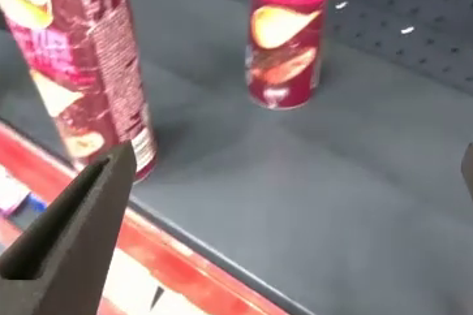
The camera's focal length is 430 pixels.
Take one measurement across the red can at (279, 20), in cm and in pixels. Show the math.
True span ≈ 5.7 cm
Endpoints: (250, 18), (322, 24)
Span in the image = √((322 - 250)² + (24 - 18)²) = 72 px
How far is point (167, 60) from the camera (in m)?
0.444
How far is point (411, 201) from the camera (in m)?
0.341
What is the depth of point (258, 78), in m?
0.382
